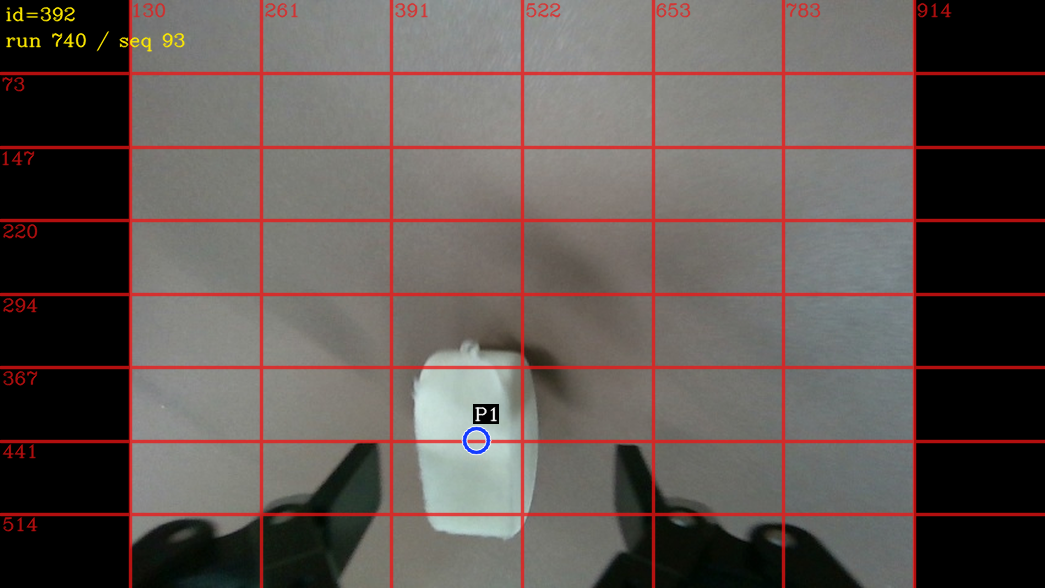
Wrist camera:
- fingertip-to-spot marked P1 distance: 2.5 centimetres.
